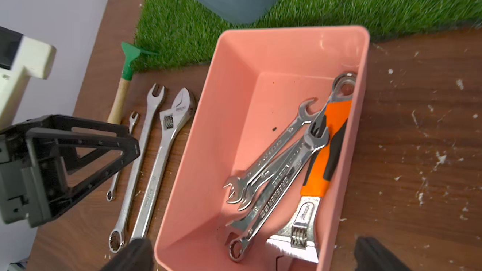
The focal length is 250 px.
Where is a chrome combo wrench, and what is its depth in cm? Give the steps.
Position in the image: (249, 225)
Edges: (229, 249), (323, 122)
Span in pixels = sqrt((323 - 229)^2 + (249 - 122)^2) = 158 px
Real span: about 16.9 cm
Depth = focal length * real span / span in pixels = 250 * 16.9 / 158 = 26.7 cm
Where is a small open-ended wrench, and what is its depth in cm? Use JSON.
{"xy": [133, 115], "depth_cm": 45.9}
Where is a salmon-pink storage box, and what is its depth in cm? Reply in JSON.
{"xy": [276, 67], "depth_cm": 30.9}
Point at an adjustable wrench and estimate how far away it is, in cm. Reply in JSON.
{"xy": [174, 117], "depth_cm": 39.3}
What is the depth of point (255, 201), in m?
0.288
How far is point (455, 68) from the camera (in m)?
0.232
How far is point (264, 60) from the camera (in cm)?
30.2
